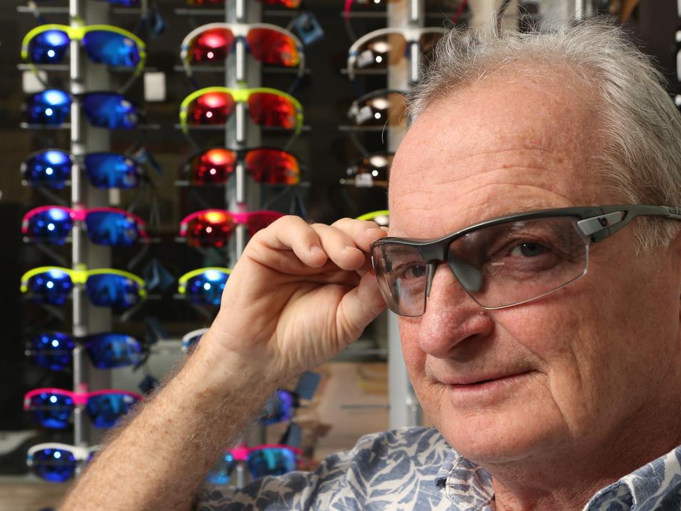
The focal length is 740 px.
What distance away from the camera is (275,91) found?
2337 millimetres

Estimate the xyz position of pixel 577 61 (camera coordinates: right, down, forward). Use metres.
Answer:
(0.32, -0.26, 1.01)

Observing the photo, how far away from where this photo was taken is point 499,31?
1194 millimetres

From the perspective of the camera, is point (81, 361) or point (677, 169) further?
point (81, 361)

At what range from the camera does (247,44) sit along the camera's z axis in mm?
2322

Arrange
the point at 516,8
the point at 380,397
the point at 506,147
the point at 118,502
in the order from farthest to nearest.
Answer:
the point at 380,397 > the point at 516,8 > the point at 118,502 > the point at 506,147

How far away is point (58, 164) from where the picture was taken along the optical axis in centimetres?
238

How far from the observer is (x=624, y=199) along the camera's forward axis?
0.94m

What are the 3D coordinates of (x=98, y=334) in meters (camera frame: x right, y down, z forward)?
(-0.79, 0.26, 2.41)

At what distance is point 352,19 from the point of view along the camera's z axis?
2.71 meters

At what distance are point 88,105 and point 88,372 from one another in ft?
2.88

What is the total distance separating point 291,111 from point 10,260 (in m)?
1.22

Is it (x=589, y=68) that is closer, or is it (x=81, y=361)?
(x=589, y=68)

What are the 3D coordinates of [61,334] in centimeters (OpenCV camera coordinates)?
(-91, 26, 241)

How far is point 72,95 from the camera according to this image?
7.75ft

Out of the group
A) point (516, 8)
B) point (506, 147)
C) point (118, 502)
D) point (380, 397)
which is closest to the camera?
point (506, 147)

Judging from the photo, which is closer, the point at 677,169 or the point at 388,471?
the point at 677,169

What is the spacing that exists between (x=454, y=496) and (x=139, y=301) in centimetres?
155

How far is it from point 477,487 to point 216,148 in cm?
151

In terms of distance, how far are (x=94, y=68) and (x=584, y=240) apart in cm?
202

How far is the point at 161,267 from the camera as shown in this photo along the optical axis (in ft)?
8.52

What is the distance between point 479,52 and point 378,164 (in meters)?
1.19

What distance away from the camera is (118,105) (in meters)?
2.36
